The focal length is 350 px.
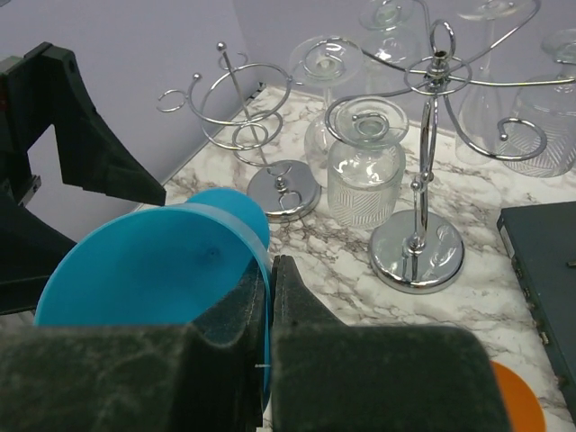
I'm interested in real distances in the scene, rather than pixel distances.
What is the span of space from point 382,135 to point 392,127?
10mm

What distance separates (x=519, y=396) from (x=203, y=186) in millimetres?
635

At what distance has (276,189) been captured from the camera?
0.685 m

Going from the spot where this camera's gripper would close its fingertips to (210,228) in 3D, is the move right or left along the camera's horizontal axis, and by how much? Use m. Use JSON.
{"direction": "left", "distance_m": 0.028}

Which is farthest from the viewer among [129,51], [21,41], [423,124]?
[129,51]

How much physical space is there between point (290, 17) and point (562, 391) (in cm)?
78.9

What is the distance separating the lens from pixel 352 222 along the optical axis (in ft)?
1.106

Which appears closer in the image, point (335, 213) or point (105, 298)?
point (105, 298)

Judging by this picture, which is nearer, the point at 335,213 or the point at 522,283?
the point at 335,213

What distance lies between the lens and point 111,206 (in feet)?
2.477

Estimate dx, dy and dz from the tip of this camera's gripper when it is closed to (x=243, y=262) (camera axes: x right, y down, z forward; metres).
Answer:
(-0.015, 0.000, 0.010)

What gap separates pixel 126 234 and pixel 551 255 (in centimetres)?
54.6

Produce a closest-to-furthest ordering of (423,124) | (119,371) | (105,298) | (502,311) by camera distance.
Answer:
(119,371) < (105,298) < (423,124) < (502,311)

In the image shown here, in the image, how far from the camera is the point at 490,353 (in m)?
0.464

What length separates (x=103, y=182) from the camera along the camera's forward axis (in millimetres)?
273

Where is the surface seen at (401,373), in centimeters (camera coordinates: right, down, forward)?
(1.0, 1.3, 3.0)

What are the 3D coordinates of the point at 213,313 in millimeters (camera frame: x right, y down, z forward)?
(-19, 23, 87)

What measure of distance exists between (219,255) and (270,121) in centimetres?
72.2

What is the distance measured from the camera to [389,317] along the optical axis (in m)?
0.518

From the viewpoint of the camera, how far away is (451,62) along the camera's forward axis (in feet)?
1.069

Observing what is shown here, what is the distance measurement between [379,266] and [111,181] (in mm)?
408

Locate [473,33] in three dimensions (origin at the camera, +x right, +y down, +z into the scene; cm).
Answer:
(29.2, -29.5, 55.6)

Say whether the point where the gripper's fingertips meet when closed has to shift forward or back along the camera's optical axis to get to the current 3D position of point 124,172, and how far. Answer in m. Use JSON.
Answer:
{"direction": "forward", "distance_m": 0.118}

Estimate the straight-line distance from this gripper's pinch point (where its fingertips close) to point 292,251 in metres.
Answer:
0.470

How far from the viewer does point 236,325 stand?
0.079 meters

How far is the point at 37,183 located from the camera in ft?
0.827

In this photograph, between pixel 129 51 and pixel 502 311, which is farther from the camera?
pixel 129 51
